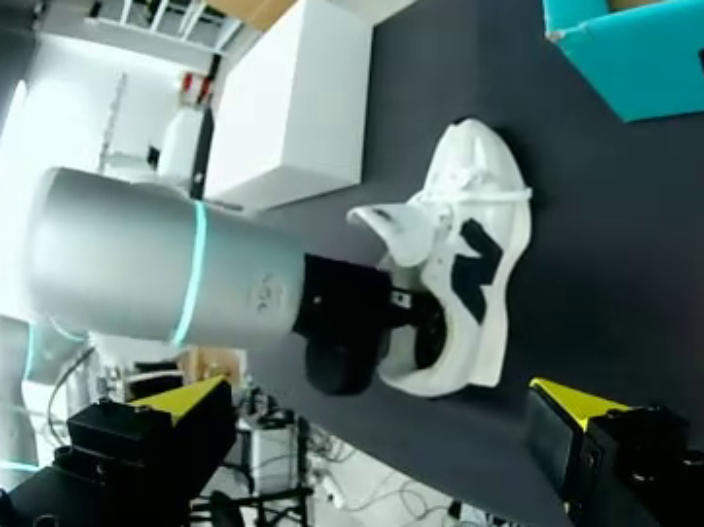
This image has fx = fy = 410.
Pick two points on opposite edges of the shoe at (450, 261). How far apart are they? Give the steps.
Physical size ≈ 22.8 cm
Opposite edges: (431, 166), (475, 383)
Size in pixels = √((475 − 431)² + (383 − 166)²) = 221 px
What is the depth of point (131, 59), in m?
3.925
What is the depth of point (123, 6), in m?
3.755
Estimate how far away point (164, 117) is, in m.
4.244
